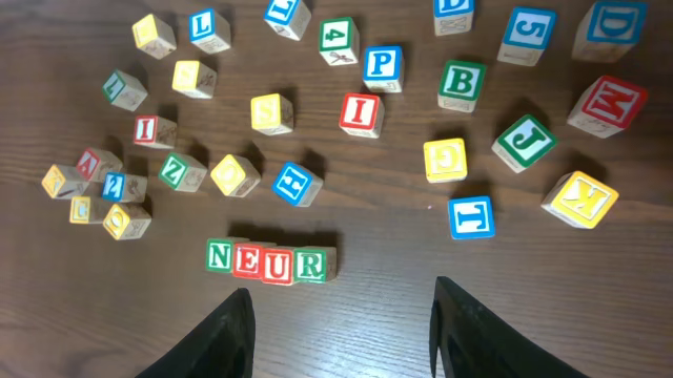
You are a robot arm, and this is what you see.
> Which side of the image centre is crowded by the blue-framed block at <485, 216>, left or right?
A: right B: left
A
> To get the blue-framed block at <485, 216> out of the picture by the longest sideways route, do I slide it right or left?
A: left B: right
A
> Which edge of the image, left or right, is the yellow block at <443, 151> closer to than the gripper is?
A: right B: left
A
